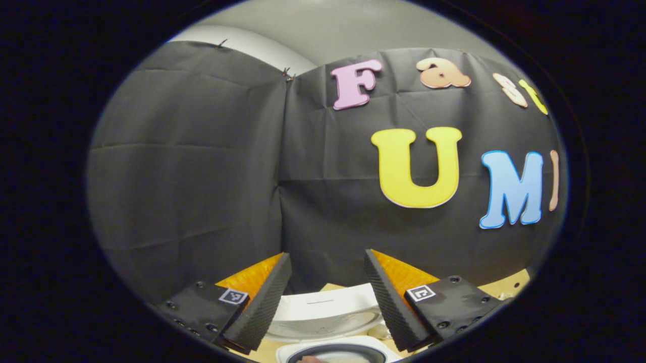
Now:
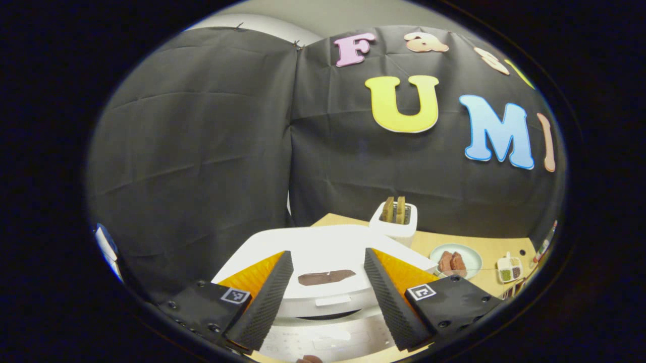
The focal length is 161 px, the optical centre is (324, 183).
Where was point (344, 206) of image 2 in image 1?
[345, 277]
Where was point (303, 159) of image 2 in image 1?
[295, 226]
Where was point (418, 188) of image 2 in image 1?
[427, 261]
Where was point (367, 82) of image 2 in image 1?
[374, 138]
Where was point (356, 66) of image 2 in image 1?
[358, 110]
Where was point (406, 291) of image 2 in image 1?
on the gripper
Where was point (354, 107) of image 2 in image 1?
[357, 172]
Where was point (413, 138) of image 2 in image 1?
[426, 211]
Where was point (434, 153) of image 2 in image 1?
[447, 226]
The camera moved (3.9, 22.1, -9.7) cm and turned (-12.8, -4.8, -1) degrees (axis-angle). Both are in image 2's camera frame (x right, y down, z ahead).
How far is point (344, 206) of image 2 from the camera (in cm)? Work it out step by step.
Same point in image 1: (345, 277)
Lens distortion: too large to triangulate
Depth by eye ≈ 82.4 cm
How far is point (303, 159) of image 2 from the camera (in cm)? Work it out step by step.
Same point in image 1: (295, 226)
Lens distortion: too large to triangulate
Depth by eye ≈ 90.8 cm
